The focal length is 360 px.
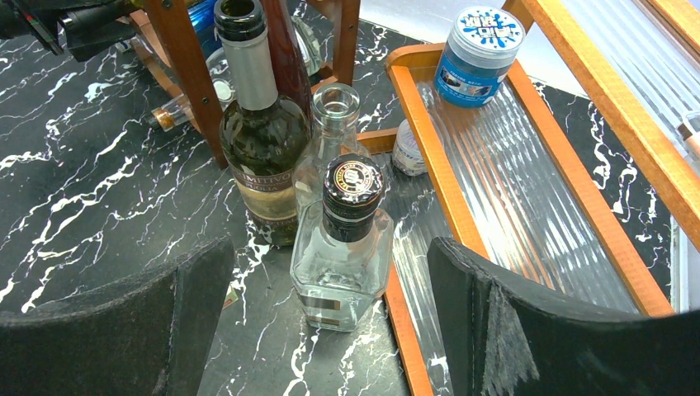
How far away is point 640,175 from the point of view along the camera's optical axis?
20.85 inches

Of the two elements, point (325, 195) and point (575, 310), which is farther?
point (325, 195)

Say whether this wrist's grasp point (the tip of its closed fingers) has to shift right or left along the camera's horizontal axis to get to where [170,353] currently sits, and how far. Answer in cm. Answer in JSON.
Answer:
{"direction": "left", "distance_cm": 4.0}

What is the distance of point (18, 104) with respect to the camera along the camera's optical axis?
0.512 m

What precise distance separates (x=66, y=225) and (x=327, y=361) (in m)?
0.357

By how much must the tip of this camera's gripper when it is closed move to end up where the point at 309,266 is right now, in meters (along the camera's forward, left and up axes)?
(0.088, 0.020, -0.026)

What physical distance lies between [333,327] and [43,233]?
369 mm

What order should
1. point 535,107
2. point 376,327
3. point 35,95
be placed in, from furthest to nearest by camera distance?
1. point 35,95
2. point 376,327
3. point 535,107

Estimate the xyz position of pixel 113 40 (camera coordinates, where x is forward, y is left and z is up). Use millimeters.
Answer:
(422, 283, 193)

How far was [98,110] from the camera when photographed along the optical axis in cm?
51.6

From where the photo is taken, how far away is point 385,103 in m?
0.561

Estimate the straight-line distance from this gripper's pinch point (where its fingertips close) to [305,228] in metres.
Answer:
0.096

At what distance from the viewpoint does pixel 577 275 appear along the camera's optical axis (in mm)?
290

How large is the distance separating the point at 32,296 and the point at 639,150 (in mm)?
558

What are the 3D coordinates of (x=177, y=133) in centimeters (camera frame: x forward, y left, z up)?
(50.8, 24.8, 9.8)

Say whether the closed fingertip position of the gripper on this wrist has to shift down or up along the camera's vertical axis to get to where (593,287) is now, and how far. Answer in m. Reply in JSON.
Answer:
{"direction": "down", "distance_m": 0.052}

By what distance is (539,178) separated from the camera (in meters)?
0.331

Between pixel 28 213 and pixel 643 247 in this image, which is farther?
pixel 643 247

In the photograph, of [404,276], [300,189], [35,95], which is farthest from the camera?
[35,95]

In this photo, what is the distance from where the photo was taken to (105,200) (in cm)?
45.3

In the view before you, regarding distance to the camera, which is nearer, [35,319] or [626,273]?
[35,319]

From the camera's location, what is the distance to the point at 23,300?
1.284ft

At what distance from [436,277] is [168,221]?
403 millimetres

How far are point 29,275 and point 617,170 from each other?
0.787 metres

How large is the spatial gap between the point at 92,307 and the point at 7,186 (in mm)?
542

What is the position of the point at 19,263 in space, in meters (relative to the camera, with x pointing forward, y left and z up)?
(0.409, 0.383, -0.072)

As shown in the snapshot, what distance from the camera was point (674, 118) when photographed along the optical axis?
0.185 m
